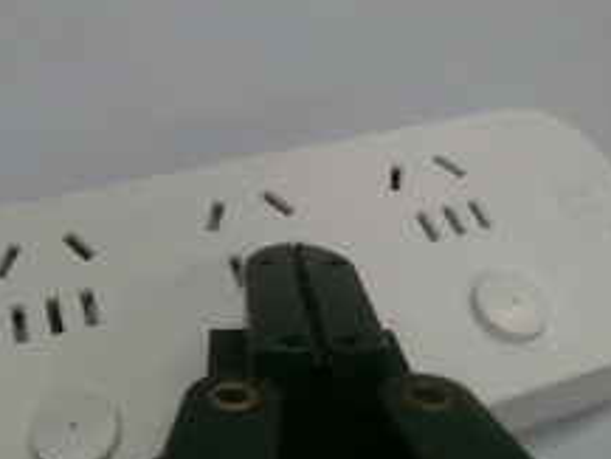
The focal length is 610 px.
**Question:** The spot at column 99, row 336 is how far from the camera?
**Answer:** about 105 mm

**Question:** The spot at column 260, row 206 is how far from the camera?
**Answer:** about 130 mm

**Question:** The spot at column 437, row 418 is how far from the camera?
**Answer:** about 70 mm

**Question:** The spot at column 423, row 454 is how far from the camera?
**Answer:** about 64 mm

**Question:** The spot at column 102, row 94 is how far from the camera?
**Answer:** about 187 mm

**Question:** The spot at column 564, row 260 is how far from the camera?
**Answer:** about 134 mm

